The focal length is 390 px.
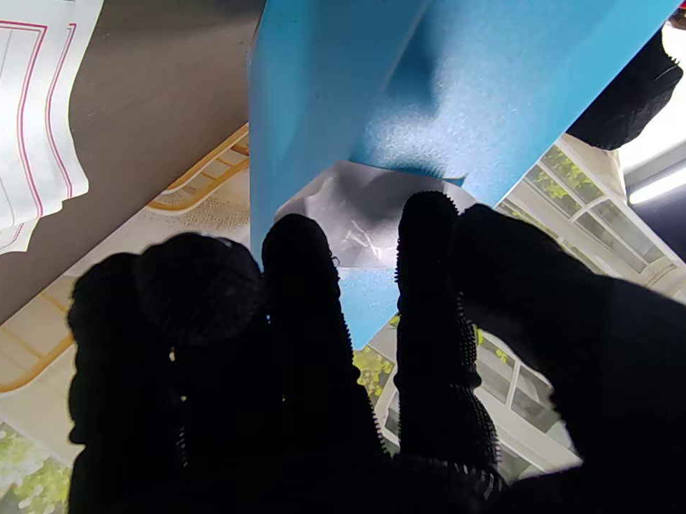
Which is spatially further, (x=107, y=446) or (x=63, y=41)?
(x=63, y=41)

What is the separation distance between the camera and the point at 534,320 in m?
0.068

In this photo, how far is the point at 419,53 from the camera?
9.0 centimetres

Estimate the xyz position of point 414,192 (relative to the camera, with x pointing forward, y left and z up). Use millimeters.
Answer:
(124, -22, 20)

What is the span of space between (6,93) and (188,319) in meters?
0.235

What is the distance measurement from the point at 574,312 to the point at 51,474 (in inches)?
20.36

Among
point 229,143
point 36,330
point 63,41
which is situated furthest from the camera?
point 229,143

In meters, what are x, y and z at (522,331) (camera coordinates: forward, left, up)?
(0.069, -0.031, -0.013)

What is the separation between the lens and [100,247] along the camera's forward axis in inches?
19.96

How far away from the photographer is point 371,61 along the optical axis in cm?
10.1

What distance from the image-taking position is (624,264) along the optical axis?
0.936 meters

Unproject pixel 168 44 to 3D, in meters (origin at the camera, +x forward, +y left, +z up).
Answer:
(0.312, 0.145, 0.177)

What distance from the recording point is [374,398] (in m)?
0.533

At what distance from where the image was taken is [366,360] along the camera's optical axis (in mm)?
553

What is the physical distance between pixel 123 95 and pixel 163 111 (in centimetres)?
9.2

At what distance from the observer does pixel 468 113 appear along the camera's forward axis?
4.24 inches

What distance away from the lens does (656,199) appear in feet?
6.050

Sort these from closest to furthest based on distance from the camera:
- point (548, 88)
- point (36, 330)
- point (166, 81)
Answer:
point (548, 88), point (166, 81), point (36, 330)

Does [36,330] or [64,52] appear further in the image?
[36,330]

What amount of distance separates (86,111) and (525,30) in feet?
1.003

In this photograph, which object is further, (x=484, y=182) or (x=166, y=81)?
(x=166, y=81)

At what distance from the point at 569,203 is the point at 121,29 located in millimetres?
988

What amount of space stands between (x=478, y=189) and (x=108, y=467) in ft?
0.419
